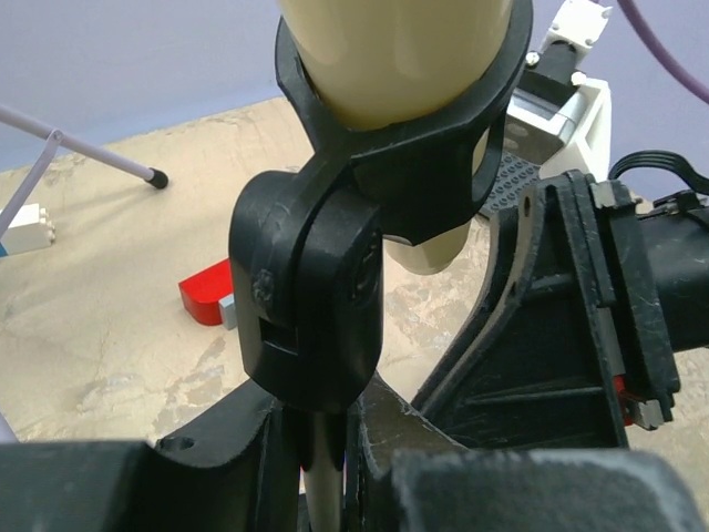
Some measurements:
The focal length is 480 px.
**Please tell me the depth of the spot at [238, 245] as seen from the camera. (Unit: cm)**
Roughly 7.2 cm.

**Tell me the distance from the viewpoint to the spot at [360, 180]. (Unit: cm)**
It's roughly 7.9 cm from the lens.

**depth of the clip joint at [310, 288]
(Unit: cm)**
Close to 6.9 cm.

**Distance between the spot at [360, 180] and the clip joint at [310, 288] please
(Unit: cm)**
Somewhere around 2.2 cm.

